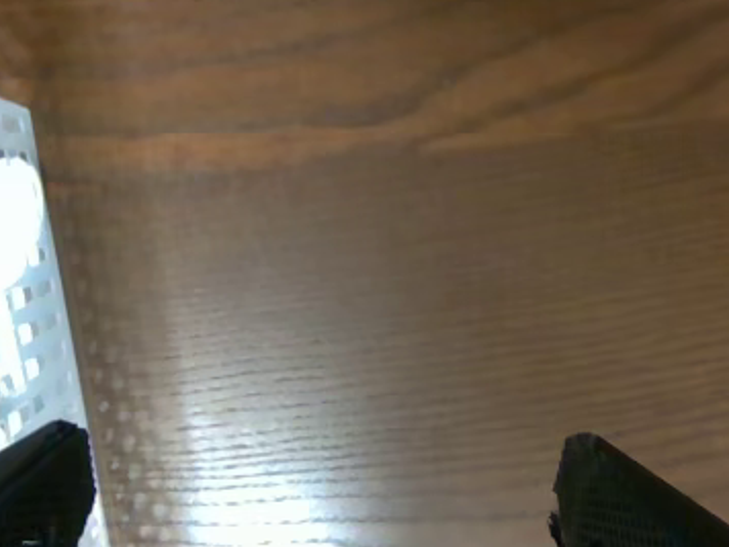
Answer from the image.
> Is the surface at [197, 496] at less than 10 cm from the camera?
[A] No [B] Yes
[A]
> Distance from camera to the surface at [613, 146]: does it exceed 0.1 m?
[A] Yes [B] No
[A]
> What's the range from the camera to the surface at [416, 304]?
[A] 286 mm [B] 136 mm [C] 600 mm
[A]
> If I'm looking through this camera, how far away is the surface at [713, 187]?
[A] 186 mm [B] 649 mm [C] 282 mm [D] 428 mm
[C]
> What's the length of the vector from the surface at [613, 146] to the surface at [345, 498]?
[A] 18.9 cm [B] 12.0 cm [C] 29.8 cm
[A]
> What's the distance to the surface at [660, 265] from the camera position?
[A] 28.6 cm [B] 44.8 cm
[A]
